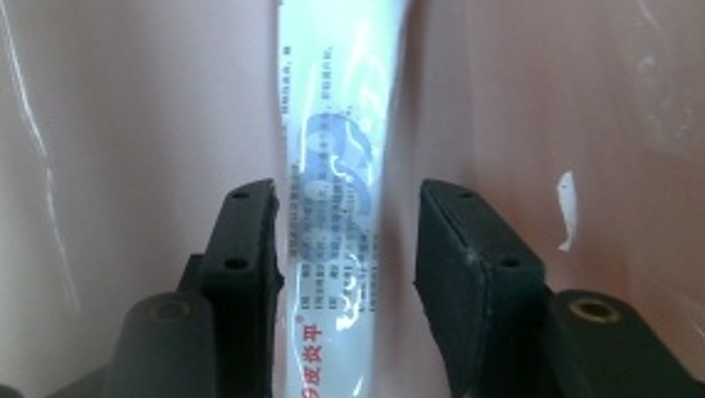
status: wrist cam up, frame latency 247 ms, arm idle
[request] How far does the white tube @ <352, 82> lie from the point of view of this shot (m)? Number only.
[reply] 0.090
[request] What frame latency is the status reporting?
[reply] 247 ms
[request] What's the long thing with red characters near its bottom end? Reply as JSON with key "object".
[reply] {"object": "white printed tube"}
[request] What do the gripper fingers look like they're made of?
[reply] Black plastic or rubber
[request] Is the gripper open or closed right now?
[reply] The gripper is open.
